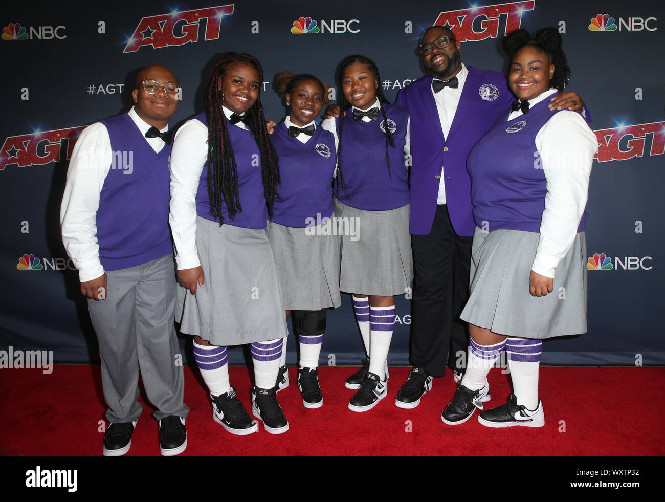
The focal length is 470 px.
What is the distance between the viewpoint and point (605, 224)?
2.95 meters

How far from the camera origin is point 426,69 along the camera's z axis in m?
2.38

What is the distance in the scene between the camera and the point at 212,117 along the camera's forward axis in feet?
6.57

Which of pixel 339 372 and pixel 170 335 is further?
pixel 339 372

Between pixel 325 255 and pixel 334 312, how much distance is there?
89 cm

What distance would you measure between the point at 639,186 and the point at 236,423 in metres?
2.75

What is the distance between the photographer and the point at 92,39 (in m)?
2.94

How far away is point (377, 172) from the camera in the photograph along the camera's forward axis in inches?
91.2

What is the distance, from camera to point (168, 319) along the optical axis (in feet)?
7.00

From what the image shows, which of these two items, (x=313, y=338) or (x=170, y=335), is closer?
(x=170, y=335)

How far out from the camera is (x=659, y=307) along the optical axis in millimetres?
2988

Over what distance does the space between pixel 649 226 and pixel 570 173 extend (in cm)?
158

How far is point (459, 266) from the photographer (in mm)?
2584

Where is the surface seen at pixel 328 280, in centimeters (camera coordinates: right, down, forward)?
(-2, 15, 241)

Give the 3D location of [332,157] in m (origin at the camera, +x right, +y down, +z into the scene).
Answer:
(0.00, -0.47, 2.34)

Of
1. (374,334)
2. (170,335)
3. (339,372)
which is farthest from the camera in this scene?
(339,372)

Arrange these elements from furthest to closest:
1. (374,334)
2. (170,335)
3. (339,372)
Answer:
(339,372) > (374,334) > (170,335)

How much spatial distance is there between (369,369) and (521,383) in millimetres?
780

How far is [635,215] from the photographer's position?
9.61 feet

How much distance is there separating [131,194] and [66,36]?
1.74 metres

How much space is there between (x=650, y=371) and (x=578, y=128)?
6.41 feet

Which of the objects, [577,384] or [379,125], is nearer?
[379,125]

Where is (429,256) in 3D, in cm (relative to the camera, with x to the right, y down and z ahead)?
(52, 3, 250)
